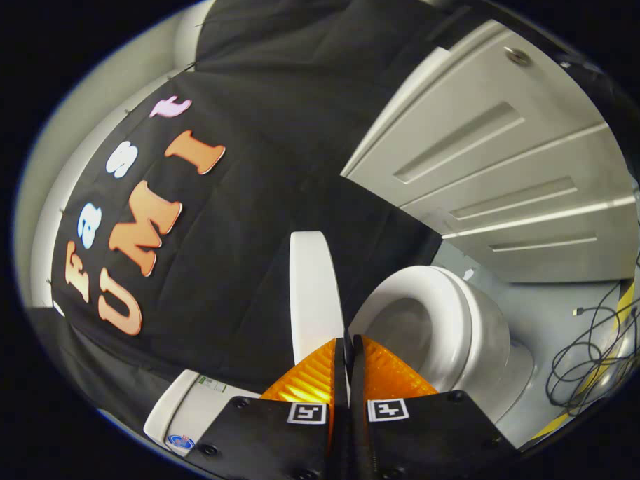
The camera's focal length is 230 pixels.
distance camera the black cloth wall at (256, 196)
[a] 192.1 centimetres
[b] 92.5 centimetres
b
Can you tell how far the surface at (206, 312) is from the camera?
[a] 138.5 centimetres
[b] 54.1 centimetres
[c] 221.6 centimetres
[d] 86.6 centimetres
d
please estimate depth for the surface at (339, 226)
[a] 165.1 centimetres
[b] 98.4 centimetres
b
